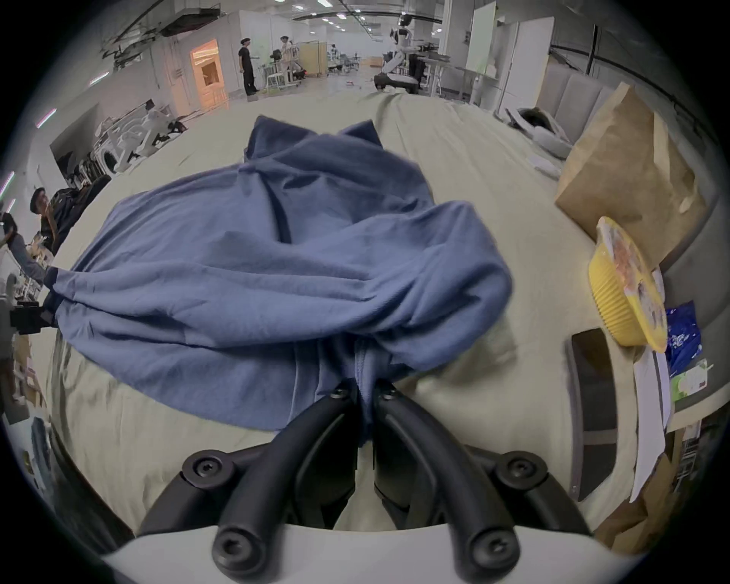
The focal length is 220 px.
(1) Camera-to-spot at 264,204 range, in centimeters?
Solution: 17.7 cm
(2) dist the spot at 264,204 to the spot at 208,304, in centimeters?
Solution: 11.0 cm
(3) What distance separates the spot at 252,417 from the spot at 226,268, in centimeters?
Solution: 10.0 cm
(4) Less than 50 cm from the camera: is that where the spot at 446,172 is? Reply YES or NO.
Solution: YES
